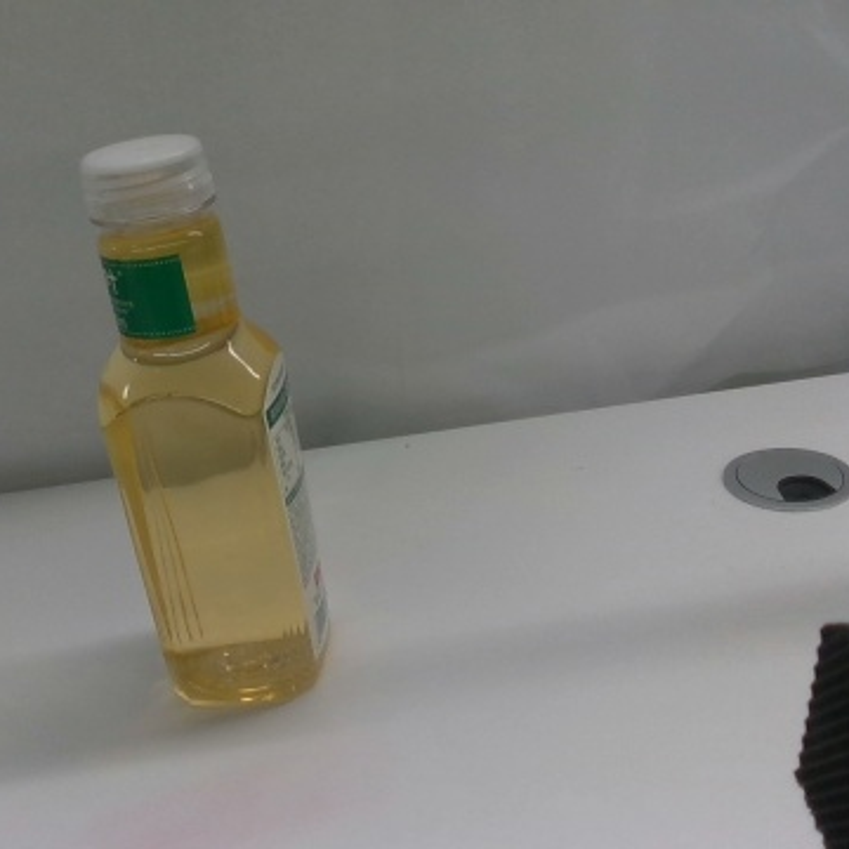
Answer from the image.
The axial distance from the jaws to the bottle at [194, 399] is 21.3 cm.
Centering the tool tip on the bottle at [194, 399] calls for a sideways translation of 4.9 cm left.
